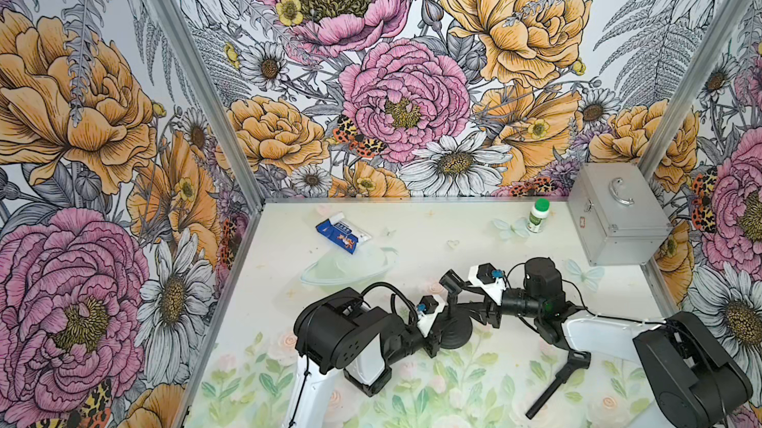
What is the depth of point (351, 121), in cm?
105.6
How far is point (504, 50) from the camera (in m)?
0.916
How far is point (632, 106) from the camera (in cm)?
103.3
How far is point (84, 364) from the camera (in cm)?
64.4
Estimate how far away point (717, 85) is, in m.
0.899
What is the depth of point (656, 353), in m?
0.481
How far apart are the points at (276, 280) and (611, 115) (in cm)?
100.9
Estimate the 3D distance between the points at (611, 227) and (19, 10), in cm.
114.4
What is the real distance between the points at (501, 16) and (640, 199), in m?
0.578
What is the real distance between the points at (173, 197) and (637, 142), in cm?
120.7
